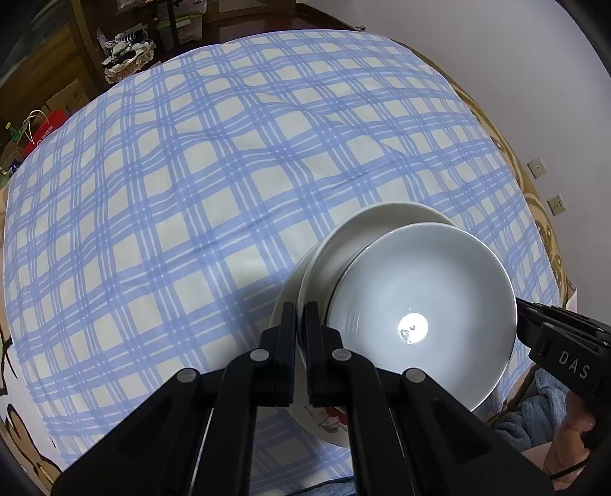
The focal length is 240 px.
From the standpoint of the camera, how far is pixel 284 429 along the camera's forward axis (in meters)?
0.15

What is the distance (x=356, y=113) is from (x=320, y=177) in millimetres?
114

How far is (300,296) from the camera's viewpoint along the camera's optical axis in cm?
11.6

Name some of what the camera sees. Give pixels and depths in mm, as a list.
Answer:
- deep white plate (354, 237): 138 mm
- blue-and-white checked cloth (214, 198): 194 mm

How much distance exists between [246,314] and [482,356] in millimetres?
176

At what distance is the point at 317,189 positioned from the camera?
205mm

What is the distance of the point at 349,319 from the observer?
120 millimetres

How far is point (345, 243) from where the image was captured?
0.14 meters

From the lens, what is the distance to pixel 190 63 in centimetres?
24.5

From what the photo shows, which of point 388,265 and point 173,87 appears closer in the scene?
point 388,265

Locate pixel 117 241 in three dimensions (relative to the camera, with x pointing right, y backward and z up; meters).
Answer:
(-0.174, -0.172, 0.007)

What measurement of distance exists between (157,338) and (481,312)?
9.59 inches

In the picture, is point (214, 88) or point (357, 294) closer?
point (357, 294)

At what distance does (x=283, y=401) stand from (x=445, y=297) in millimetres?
116

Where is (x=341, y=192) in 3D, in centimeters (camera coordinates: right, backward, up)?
(3.5, -20.6, 5.1)

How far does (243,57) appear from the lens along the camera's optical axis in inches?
10.19

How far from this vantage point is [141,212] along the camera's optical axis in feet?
0.60

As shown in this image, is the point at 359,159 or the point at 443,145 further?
the point at 443,145
